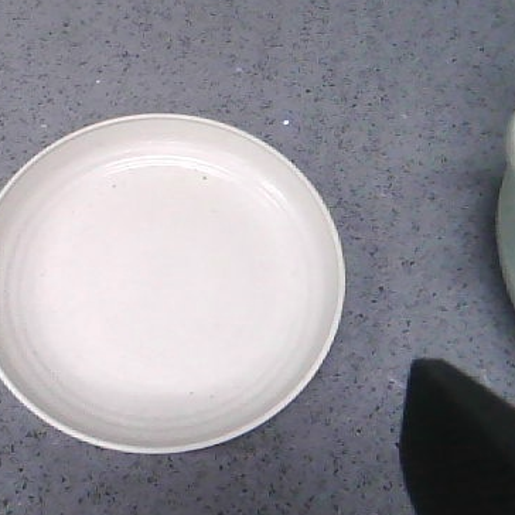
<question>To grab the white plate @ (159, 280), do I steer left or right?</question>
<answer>left</answer>
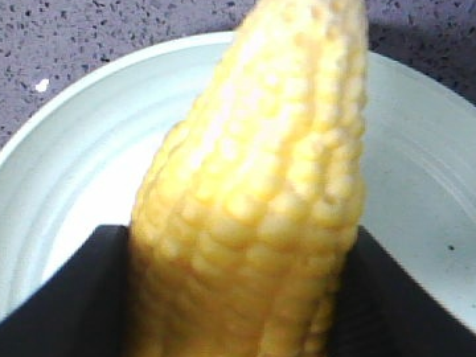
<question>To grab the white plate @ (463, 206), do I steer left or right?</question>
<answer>right</answer>
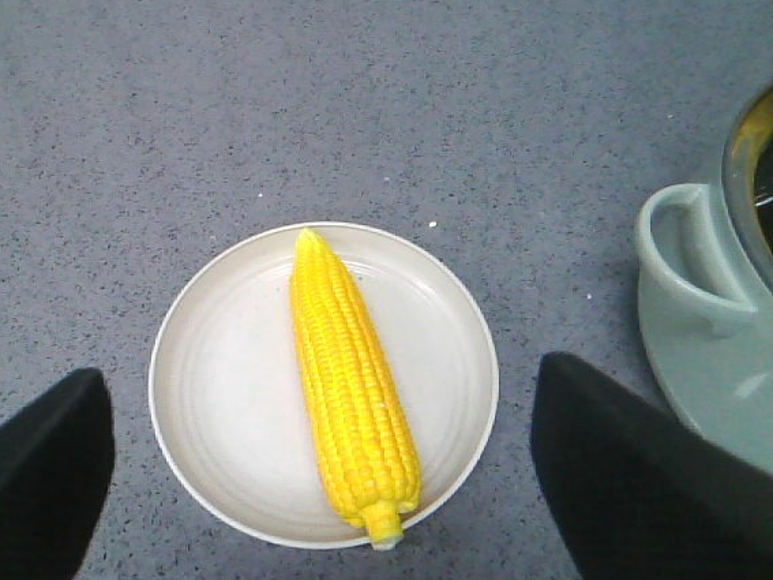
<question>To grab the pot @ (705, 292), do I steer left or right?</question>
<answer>right</answer>
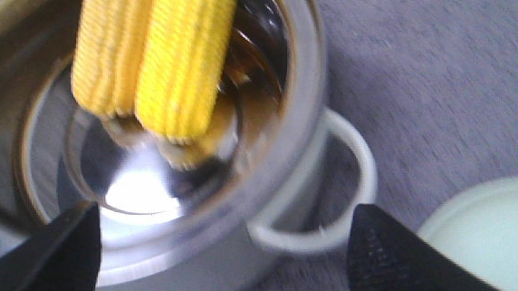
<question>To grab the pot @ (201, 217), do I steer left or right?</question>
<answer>left</answer>
